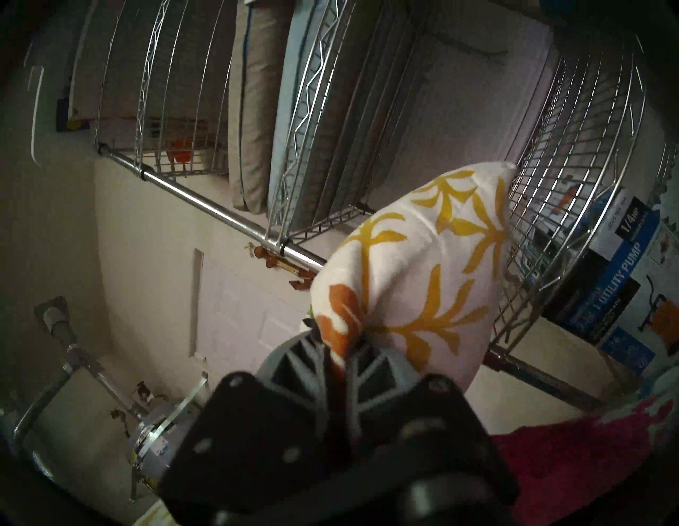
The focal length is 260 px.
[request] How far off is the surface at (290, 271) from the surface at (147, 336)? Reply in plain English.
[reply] In the real scene, the surface at (147, 336) and the surface at (290, 271) are separated by 157.9 cm, point to point.
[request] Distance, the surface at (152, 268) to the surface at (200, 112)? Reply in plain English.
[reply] The straight-line distance between the surface at (152, 268) and the surface at (200, 112) is 111.4 cm.
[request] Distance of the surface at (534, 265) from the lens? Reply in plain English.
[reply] From the look of it, the surface at (534, 265) is 31.0 cm from the camera.
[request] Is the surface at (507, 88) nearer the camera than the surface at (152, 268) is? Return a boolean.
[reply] true
